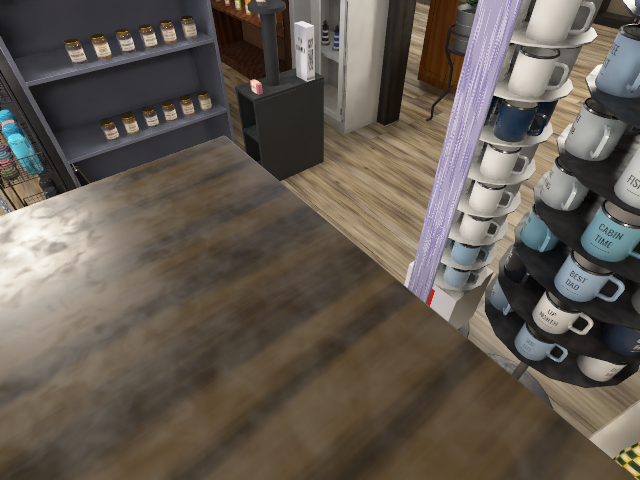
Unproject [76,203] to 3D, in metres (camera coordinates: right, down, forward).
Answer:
(-0.364, -0.054, 0.582)

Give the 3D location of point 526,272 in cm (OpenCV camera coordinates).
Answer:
(53.4, 8.4, 100.8)

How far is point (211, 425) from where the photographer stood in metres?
0.355

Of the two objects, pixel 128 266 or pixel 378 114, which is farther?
pixel 378 114

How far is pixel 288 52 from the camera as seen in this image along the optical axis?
320.0cm

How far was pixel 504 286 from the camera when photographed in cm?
107.0

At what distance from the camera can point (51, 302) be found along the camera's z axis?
1.488 ft

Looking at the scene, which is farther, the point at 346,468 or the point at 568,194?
the point at 568,194

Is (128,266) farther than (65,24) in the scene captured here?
No

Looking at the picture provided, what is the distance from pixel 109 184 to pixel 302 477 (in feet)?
1.694

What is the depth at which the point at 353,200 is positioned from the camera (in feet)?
8.294

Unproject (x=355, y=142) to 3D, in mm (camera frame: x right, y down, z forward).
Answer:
(276, -759, 3035)

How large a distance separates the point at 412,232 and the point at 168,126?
153.6 centimetres

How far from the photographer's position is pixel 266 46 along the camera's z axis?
2159 millimetres

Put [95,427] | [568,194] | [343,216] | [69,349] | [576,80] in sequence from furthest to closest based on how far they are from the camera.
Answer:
1. [576,80]
2. [343,216]
3. [568,194]
4. [69,349]
5. [95,427]

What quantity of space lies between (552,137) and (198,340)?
342.7cm

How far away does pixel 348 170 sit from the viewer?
276.7 centimetres

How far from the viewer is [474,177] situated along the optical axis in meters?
1.148

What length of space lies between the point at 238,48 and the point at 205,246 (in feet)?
14.187

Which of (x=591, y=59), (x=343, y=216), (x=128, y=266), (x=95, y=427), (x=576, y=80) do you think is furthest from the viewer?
(x=591, y=59)

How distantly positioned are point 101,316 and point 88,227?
16.7cm

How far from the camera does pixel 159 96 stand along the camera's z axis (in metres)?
2.418

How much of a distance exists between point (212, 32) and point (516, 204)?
5.742 feet
